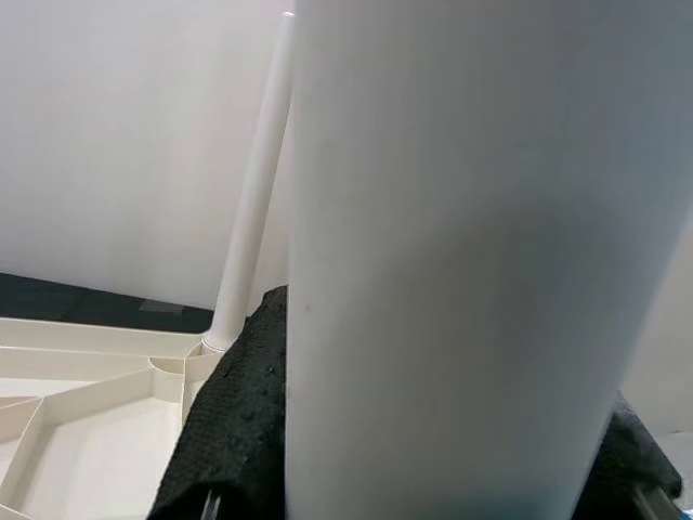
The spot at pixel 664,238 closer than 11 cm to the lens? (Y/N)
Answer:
Y.
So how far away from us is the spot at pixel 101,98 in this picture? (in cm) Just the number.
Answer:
52
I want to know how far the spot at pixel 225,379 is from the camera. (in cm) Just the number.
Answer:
6
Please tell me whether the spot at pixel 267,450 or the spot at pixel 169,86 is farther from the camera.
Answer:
spot at pixel 169,86
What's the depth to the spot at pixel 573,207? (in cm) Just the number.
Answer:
5
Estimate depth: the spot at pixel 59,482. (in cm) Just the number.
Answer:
32
